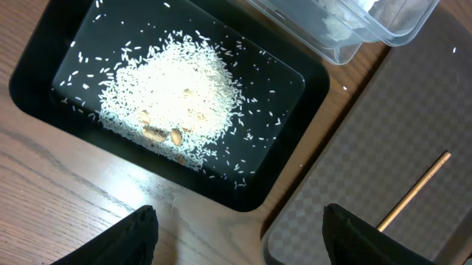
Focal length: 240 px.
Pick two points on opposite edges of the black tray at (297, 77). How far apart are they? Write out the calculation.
Real size ≈ 27.1 cm
Edge pixels: (41, 17), (299, 138)
Apparent size = √((299 - 41)² + (138 - 17)²) = 285 px
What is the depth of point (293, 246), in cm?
33.3
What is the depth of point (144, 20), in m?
0.254
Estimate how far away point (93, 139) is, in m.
0.241
